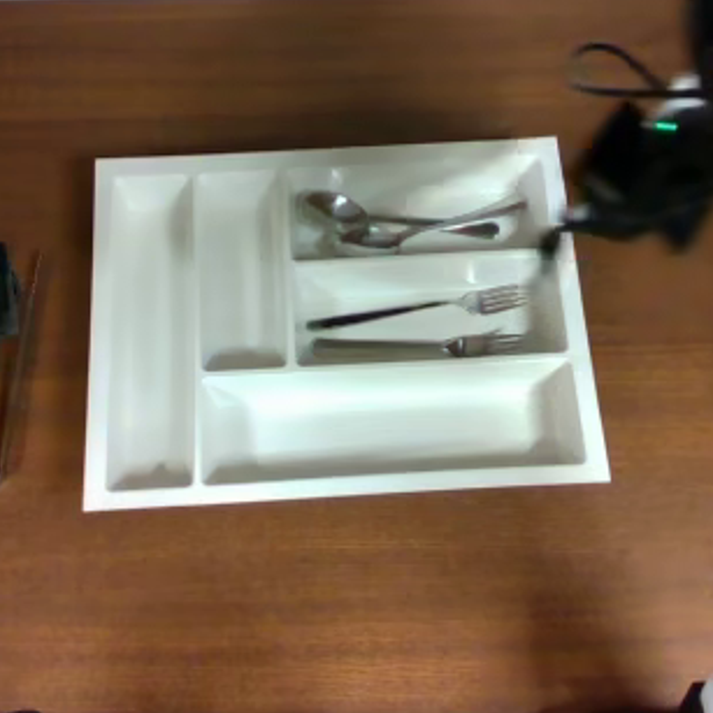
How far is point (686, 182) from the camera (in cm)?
68.2
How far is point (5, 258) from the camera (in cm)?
74.2
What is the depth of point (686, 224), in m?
0.732
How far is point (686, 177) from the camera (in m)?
0.680
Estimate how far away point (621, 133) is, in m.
0.727
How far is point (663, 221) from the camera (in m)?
0.724
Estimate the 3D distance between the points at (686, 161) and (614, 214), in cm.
7.5
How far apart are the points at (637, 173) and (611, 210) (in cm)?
3.4
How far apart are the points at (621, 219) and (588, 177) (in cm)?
4.0
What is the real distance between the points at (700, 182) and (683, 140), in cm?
2.9
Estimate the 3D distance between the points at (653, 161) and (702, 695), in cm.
35.2
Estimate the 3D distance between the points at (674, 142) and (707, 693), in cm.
35.6
